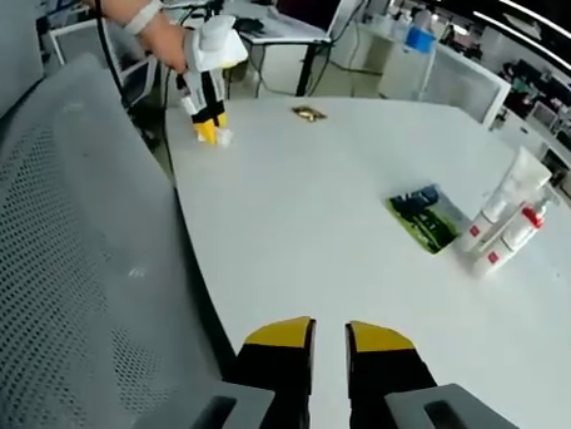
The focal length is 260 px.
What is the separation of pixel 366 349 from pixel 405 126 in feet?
2.19

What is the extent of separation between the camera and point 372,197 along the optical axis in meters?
0.39

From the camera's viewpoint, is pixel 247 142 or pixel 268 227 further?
pixel 247 142

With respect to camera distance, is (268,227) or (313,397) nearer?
(313,397)

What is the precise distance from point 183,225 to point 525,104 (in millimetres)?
2572

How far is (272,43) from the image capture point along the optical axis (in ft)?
1.88

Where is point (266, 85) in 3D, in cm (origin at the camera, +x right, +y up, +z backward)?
(-18.0, 101.0, -192.9)

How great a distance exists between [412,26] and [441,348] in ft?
10.54

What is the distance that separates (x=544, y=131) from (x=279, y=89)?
2.71 meters

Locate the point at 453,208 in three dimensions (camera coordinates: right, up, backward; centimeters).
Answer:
(30.0, 0.7, -40.7)

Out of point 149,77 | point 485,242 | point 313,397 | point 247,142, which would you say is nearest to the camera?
point 313,397

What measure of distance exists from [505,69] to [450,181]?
5507mm

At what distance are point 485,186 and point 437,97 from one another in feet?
2.72

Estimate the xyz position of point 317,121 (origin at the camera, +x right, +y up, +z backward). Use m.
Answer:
(0.065, 0.198, -0.536)

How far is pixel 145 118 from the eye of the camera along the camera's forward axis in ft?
5.26

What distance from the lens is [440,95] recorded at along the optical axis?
1.06 metres

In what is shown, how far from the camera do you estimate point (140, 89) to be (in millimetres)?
1205

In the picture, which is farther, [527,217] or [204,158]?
[204,158]

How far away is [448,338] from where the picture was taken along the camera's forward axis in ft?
0.80

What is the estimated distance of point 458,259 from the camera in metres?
0.33

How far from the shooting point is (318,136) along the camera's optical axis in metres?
0.49

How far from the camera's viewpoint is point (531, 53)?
259.9cm

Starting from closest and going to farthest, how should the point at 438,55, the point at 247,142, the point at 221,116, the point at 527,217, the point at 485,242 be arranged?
the point at 527,217
the point at 485,242
the point at 221,116
the point at 247,142
the point at 438,55
